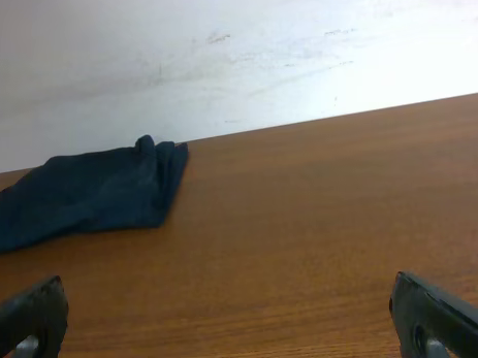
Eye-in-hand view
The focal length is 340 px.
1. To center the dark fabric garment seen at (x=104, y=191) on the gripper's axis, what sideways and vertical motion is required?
Shift 7.0 in left and 6.2 in down.
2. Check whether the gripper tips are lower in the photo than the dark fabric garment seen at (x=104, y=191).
Yes.
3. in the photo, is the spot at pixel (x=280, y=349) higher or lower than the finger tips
In the photo, the spot at pixel (x=280, y=349) appears lower than the finger tips.
